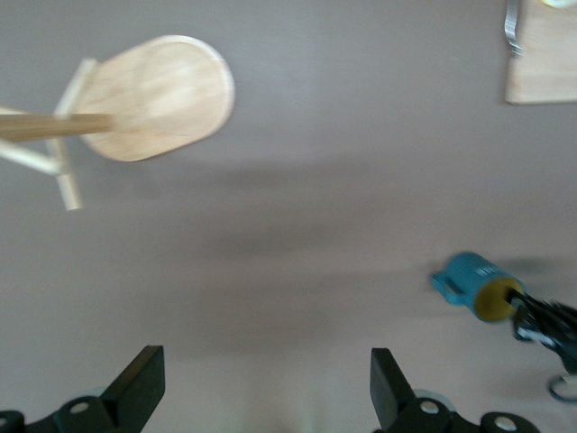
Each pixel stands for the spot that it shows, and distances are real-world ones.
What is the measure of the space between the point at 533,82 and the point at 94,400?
0.614 m

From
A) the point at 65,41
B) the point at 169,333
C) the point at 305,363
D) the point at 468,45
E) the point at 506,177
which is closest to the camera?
the point at 65,41

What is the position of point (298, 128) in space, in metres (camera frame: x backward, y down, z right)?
(-0.506, -0.133, 0.011)

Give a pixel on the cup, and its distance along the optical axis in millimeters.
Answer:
[469, 278], 524 millimeters

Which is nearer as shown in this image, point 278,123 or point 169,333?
point 278,123

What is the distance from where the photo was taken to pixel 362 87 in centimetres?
49.4

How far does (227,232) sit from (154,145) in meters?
0.165

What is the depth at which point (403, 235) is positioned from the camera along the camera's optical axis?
0.568 m

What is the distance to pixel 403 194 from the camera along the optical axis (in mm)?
547

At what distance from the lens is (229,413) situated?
0.654m

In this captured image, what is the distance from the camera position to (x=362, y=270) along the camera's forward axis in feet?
1.910

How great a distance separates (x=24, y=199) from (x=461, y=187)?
0.663 meters

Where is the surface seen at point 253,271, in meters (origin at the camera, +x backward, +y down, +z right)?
(-0.569, 0.082, -0.061)

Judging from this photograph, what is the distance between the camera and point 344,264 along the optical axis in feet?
1.893

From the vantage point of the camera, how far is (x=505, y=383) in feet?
2.229

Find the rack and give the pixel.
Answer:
[153, 95]

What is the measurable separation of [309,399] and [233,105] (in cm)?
54.0

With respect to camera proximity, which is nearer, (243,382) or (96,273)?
(96,273)

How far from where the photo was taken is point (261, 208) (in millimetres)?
538
